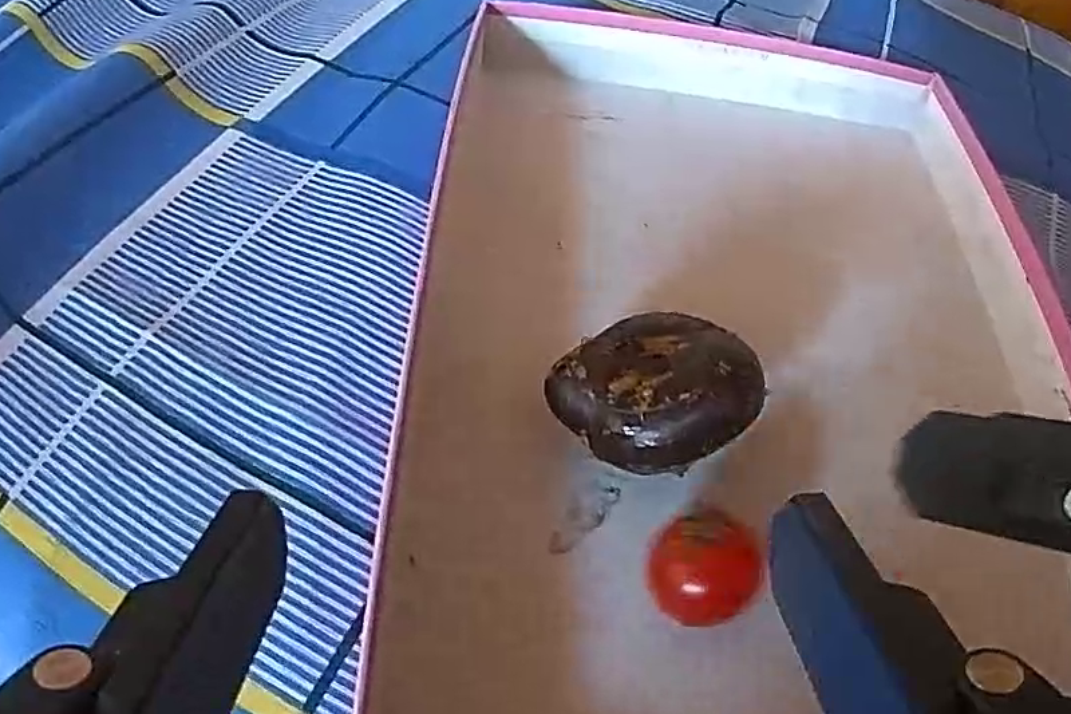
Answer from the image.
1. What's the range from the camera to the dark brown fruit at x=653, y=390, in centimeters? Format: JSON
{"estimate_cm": 17.9}
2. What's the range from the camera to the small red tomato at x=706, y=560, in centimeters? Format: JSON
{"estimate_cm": 15.5}
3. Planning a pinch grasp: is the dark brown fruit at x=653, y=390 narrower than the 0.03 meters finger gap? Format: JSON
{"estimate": false}
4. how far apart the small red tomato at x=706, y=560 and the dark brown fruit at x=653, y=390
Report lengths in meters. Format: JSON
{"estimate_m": 0.041}
